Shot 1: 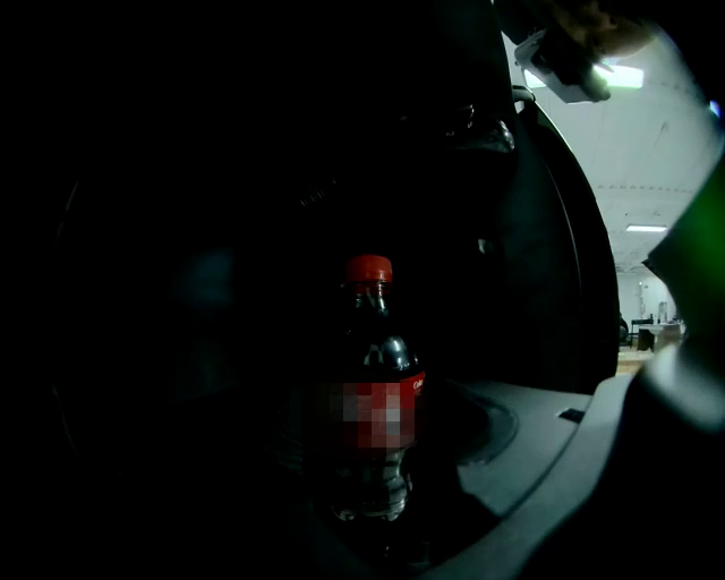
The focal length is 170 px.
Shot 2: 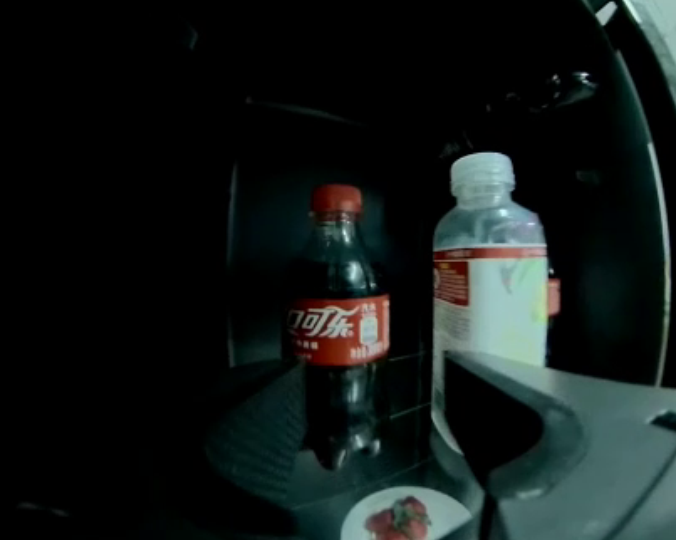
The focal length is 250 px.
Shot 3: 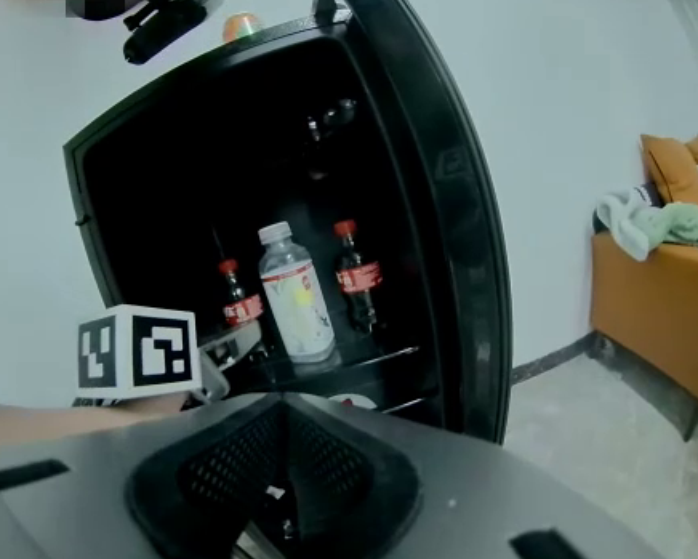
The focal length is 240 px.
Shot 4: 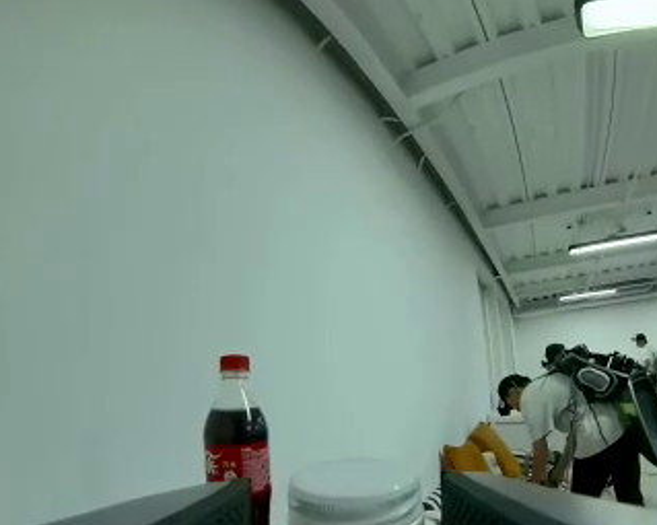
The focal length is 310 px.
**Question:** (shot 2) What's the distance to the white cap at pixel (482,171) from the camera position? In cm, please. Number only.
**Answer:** 12.4

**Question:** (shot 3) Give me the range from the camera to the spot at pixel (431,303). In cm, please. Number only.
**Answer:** 23.4

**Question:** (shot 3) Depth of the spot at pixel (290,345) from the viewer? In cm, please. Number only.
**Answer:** 29.8

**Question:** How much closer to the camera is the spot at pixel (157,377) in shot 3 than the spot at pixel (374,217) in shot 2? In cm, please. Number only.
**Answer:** 19.8

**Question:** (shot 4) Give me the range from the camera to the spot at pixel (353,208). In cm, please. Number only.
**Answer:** 117.8

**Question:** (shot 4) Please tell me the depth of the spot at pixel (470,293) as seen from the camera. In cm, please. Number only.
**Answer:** 267.7

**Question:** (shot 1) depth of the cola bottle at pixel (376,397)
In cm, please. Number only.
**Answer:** 7.3

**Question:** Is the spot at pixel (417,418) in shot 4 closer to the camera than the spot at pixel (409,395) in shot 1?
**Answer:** no

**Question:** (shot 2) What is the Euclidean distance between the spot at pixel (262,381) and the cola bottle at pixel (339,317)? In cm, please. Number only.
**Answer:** 4.8

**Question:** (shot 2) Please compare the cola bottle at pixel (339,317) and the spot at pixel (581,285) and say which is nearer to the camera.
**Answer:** cola bottle at pixel (339,317)

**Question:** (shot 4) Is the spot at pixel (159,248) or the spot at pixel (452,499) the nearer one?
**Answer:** spot at pixel (452,499)

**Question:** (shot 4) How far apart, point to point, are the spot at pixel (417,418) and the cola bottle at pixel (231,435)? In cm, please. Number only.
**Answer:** 120.7

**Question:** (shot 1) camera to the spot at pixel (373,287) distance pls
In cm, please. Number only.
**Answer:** 9.9

